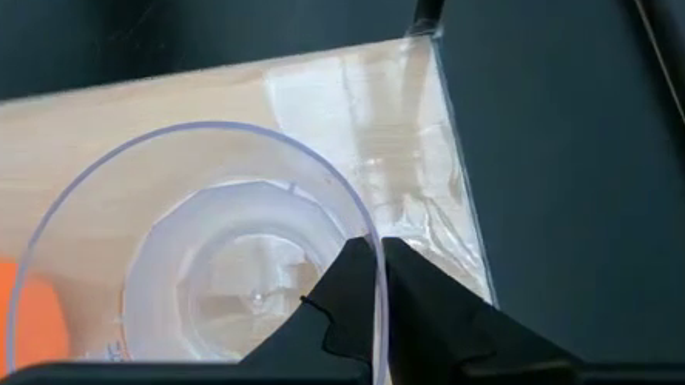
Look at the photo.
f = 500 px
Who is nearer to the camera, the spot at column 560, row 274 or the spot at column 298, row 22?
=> spot at column 560, row 274
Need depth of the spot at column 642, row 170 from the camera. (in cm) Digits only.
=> 24.5
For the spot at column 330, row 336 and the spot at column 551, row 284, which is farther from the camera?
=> spot at column 551, row 284
